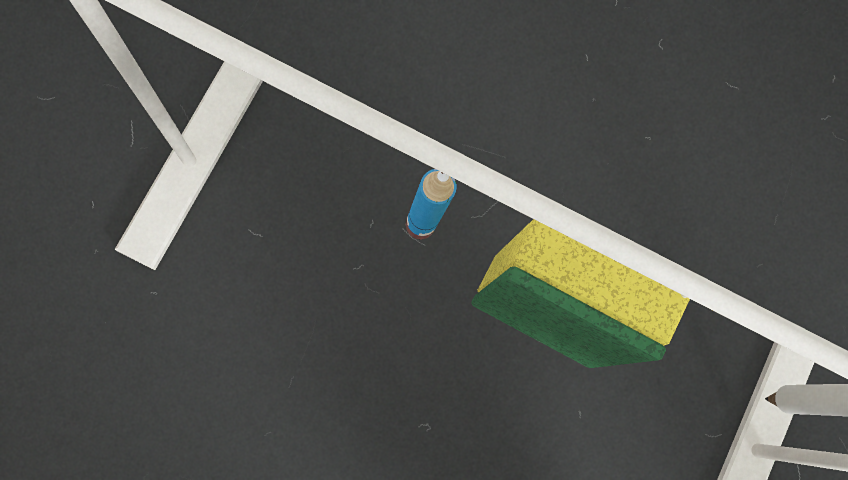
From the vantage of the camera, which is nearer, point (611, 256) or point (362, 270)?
point (611, 256)

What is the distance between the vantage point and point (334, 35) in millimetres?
679

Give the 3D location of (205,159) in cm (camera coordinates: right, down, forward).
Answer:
(-15.7, -5.8, 64.2)

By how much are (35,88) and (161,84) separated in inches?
3.54

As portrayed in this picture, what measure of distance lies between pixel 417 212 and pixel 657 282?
11.7cm

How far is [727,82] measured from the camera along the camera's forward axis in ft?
2.303

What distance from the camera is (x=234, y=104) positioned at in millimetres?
651

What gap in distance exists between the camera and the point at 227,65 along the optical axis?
655 mm

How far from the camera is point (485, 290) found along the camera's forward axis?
0.416 metres

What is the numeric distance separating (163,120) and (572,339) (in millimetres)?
281

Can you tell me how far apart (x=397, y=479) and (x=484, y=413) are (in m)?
0.077

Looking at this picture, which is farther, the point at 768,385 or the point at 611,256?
the point at 768,385

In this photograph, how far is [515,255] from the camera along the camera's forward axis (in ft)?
1.197

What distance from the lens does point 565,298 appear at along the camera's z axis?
0.358 meters

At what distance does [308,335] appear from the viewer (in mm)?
639

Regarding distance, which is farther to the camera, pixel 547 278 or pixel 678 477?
pixel 678 477

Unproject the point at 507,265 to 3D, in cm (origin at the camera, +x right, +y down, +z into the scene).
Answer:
(3.5, 1.1, 37.6)
